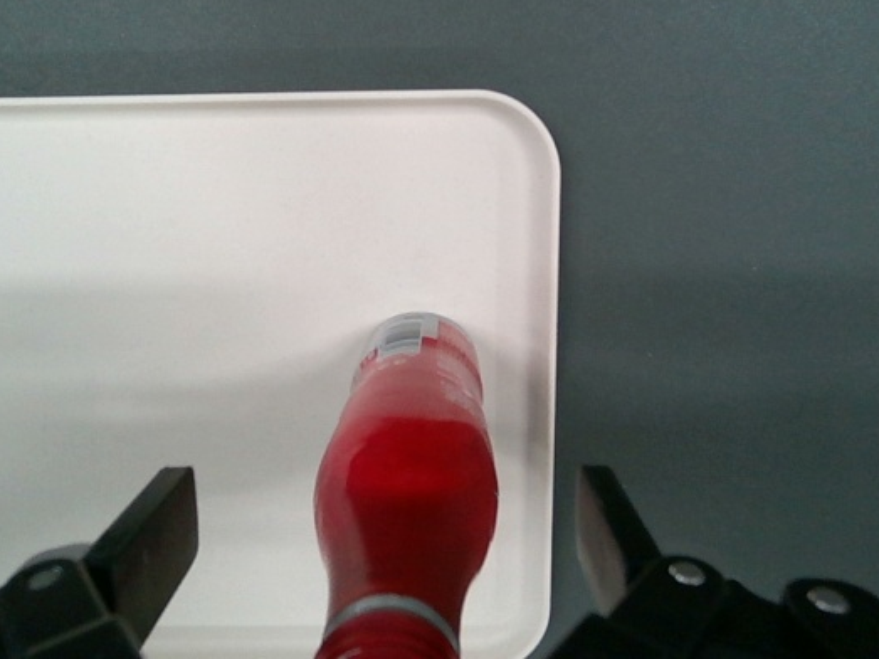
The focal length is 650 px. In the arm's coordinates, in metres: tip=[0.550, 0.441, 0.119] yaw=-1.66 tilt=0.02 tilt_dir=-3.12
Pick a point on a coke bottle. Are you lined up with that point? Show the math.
Coke bottle: pixel (409, 456)
Spot straight below the gripper: (380, 478)
Gap right in the image ≈ 0.007 m
Gap up in the image ≈ 0.008 m
Image right, in the arm's axes = (cos(yaw), sin(yaw)) = (cos(-1.66), sin(-1.66)) = (-0.089, -0.996)
Image up, in the arm's axes = (-sin(yaw), cos(yaw)) = (0.996, -0.089)
Move = gap right · image right + gap up · image up = 0.007 · (-0.089, -0.996) + 0.008 · (0.996, -0.089) = (0.007, -0.008) m
New position = tip + move = (0.550, 0.441) + (0.007, -0.008) = (0.557, 0.433) m
Length of the move = √(0.007² + (-0.008)²) = 0.011 m
Lined up (within 0.02 m)? 0.011 < 0.02, so yes
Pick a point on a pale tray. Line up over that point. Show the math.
Pale tray: pixel (128, 237)
Spot straight below the gripper: (380, 478)
Gap right in the image ≈ -0.116 m
Gap up in the image ≈ 0.045 m
Image right, in the arm's axes = (cos(yaw), sin(yaw)) = (cos(-1.66), sin(-1.66)) = (-0.089, -0.996)
Image up, in the arm's axes = (-sin(yaw), cos(yaw)) = (0.996, -0.089)
Move = gap right · image right + gap up · image up = -0.116 · (-0.089, -0.996) + 0.045 · (0.996, -0.089) = (0.055, 0.112) m
New position = tip + move = (0.550, 0.441) + (0.055, 0.112) = (0.605, 0.553) m
Length of the move = √(0.055² + 0.112²) = 0.125 m
Lined up to begin with (within 0.02 m)? 0.125 ≥ 0.02, so no
